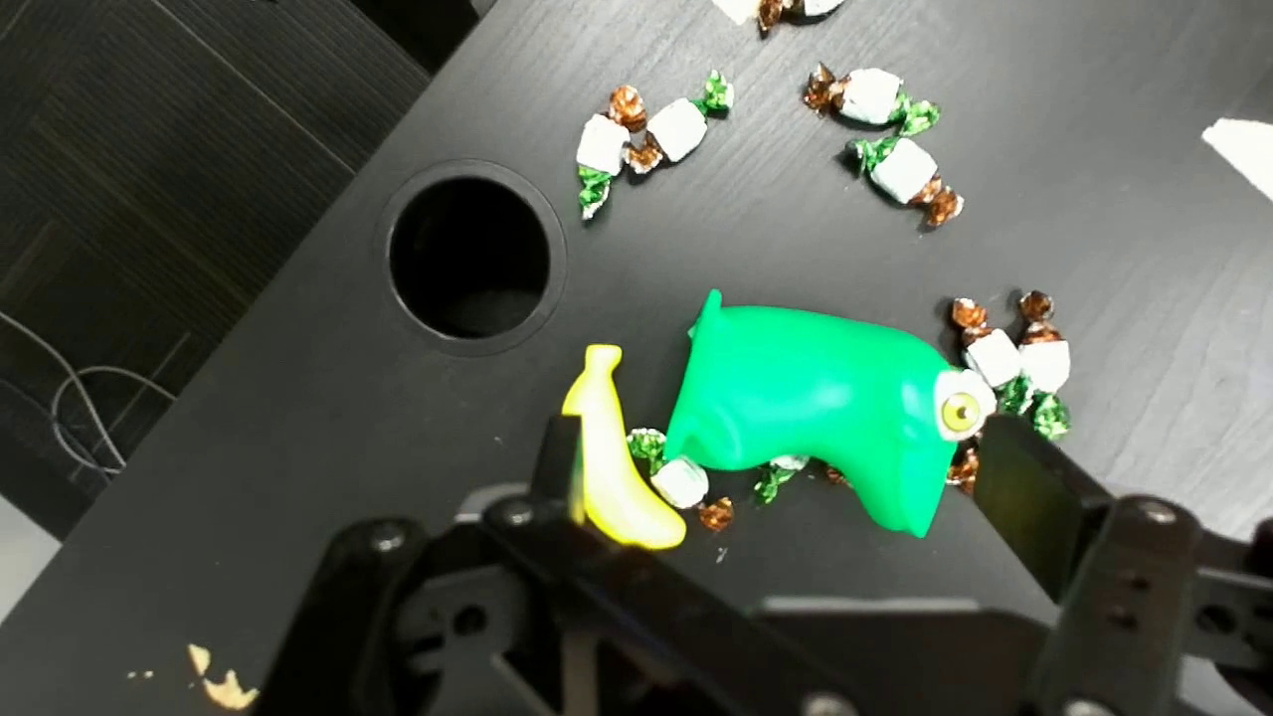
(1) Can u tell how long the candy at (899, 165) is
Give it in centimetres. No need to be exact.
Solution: 5 cm
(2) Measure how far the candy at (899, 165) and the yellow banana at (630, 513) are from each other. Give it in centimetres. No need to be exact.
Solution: 19 cm
